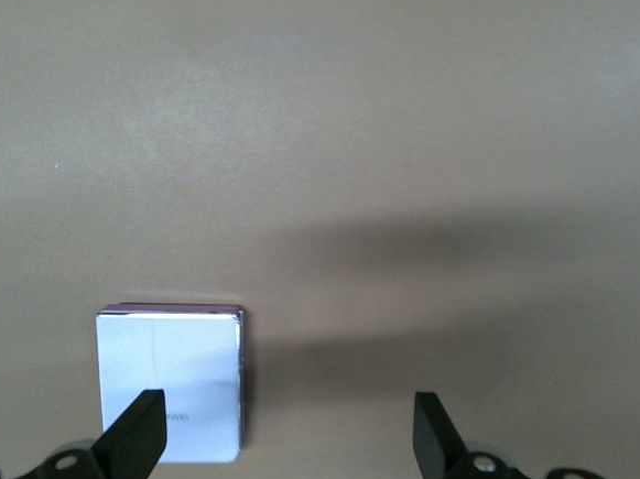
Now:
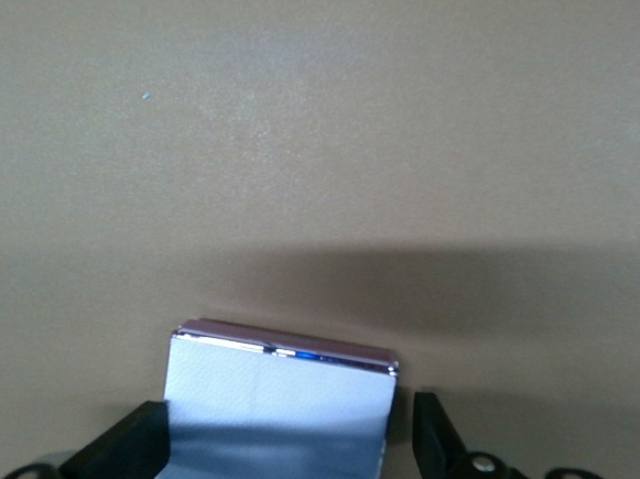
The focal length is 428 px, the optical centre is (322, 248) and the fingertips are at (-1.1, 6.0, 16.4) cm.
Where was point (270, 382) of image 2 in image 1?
[162, 334]
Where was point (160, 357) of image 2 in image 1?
[91, 332]
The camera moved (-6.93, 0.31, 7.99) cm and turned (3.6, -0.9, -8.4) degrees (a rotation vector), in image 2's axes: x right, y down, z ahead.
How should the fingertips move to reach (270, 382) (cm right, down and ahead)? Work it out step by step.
Match in image 1: (162, 334)
Lens distortion: small
With the camera's turn undone = (162, 334) rotated by (-3.6, 0.9, 8.4) degrees = (155, 338)
Shift in x = 155 - 270 = -115 px
Pixels from centre = 155 - 322 = -167 px
Depth = (focal length * move right - pixels from centre * move ahead) / shift = (428 * (-6.93) - (-167) * 7.99) / (-115) = (-2966.04 - (-1334.33)) / (-115) = -1631.71 / (-115) = 14.2 cm
Right of the camera = (x - centre x) * depth / focal length = (270 - 322) * 14.2 / 428 = -1.7 cm
Down from the camera = (y - centre y) * depth / focal length = (382 - 248) * 14.2 / 428 = 4.4 cm
From the fingertips = (right, down, depth) - fingertips = (-1.7, 4.4, 14.2) - (-1.1, 6.0, 16.4) = (-0.6, -1.6, -2.2) cm
Between the fingers? maybe
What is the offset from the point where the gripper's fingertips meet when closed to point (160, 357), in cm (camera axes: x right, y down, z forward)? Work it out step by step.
Match in image 1: (91, 332)
Lens distortion: small
With the camera's turn undone = (91, 332) rotated by (-3.6, 0.9, 8.4) degrees = (85, 325)
Shift in x = 85 - 160 = -75 px
Pixels from centre = 85 - 322 = -237 px
Depth = (focal length * move right - pixels from centre * move ahead) / shift = (428 * (-6.93) - (-237) * 7.99) / (-75) = (-2966.04 - (-1893.63)) / (-75) = -1072.41 / (-75) = 14.3 cm
Right of the camera = (x - centre x) * depth / focal length = (160 - 322) * 14.3 / 428 = -5.4 cm
Down from the camera = (y - centre y) * depth / focal length = (357 - 248) * 14.3 / 428 = 3.6 cm
From the fingertips = (right, down, depth) - fingertips = (-5.4, 3.6, 14.3) - (-1.1, 6.0, 16.4) = (-4.3, -2.4, -2.1) cm
Between the fingers? no
